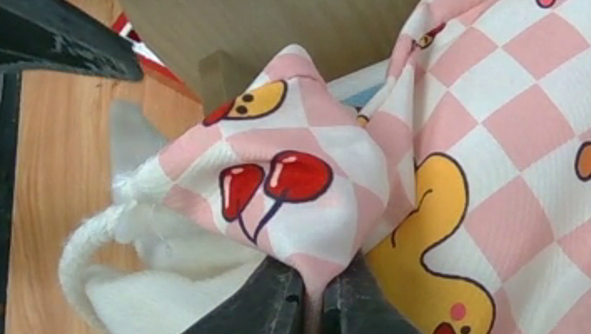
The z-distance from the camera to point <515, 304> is 5 in.
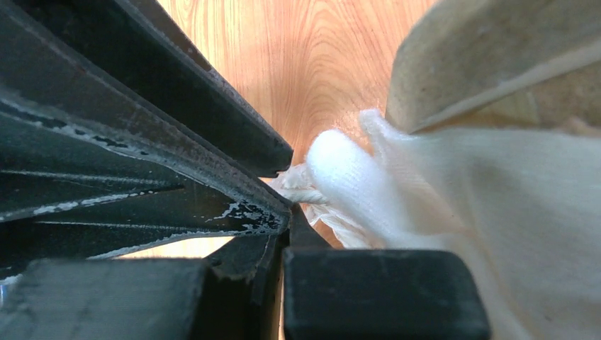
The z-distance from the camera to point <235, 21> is 7 in.
